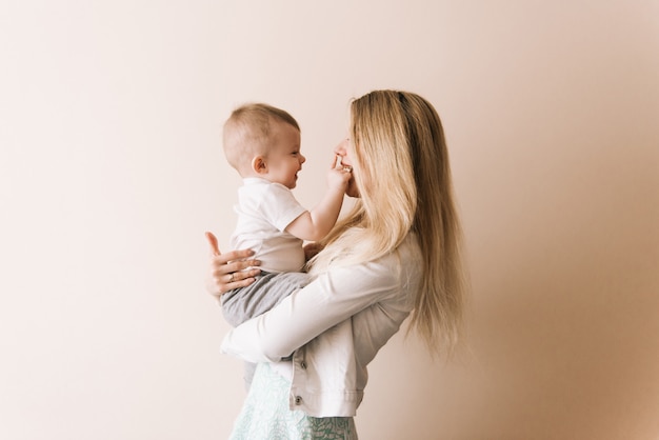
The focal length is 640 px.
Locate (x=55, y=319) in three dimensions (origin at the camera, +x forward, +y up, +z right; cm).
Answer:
(214, -33, -92)

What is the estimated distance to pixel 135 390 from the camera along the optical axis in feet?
7.17

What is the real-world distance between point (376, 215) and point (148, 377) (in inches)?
44.6

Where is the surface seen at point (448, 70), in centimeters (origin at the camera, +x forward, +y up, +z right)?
(221, 52, 42)

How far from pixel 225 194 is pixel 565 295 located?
1.26 metres

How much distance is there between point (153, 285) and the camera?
84.9 inches

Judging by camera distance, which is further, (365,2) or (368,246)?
(365,2)

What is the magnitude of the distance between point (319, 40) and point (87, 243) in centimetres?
104

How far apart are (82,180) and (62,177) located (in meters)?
0.07

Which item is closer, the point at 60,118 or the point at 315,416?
the point at 315,416

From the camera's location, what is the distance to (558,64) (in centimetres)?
227

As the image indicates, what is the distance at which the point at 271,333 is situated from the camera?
1.40 meters

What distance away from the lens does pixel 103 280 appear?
2.15 meters

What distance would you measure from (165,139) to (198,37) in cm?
36

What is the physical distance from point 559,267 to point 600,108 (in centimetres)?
59

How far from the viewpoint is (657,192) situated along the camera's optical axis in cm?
230

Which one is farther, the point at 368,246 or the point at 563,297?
the point at 563,297

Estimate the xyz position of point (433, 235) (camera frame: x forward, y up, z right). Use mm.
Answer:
(1576, -38, 256)

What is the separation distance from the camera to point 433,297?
5.32 ft

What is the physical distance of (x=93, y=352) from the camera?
85.2 inches

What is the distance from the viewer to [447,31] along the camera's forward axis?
7.26 ft
